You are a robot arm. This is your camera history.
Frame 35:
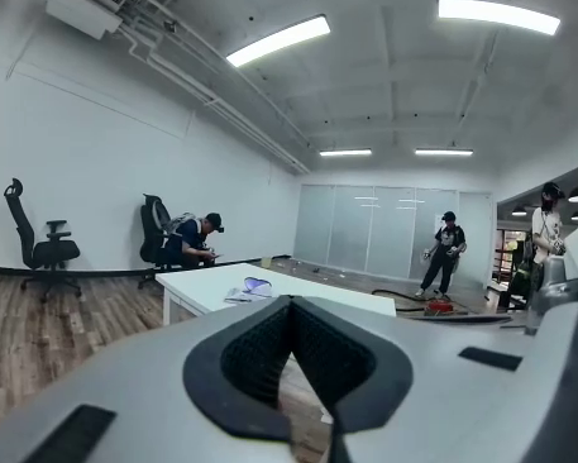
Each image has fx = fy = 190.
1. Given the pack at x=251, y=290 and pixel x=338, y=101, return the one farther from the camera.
pixel x=338, y=101
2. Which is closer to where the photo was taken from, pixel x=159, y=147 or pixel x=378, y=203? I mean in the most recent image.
pixel x=159, y=147
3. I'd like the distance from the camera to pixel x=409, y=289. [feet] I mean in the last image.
11.2
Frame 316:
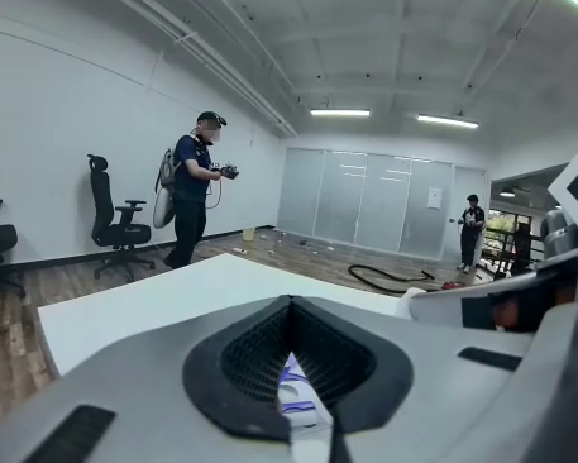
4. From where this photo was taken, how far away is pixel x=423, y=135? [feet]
11.3
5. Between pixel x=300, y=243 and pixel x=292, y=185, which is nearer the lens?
pixel x=300, y=243
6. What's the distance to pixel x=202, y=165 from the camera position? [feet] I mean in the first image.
9.2
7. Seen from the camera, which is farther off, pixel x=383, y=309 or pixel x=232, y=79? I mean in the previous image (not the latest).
pixel x=232, y=79
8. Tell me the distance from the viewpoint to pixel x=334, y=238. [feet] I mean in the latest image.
14.6
